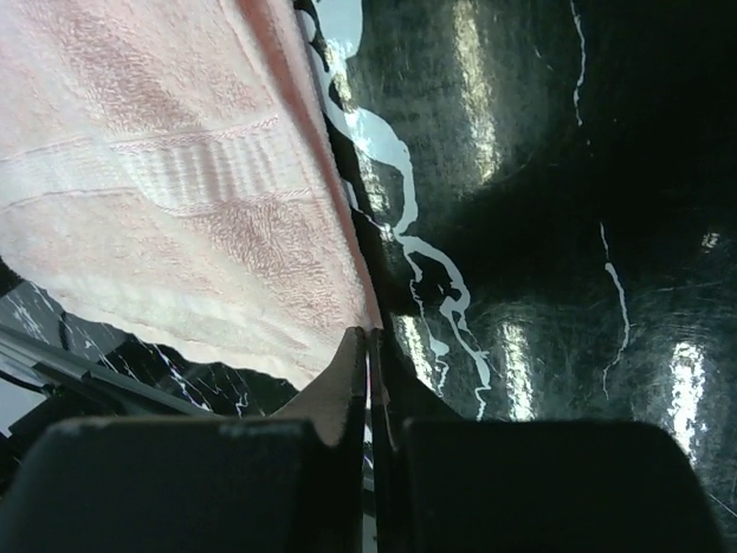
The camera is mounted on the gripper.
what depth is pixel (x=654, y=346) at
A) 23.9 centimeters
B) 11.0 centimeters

B)

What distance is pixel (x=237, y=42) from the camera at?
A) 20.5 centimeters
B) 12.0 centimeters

B)

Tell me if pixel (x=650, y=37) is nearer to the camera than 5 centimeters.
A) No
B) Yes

A)

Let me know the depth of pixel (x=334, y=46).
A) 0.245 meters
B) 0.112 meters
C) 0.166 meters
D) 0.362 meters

B)

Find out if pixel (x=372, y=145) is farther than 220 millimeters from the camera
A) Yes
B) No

B)

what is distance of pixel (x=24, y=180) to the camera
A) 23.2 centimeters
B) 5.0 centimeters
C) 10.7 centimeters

A)

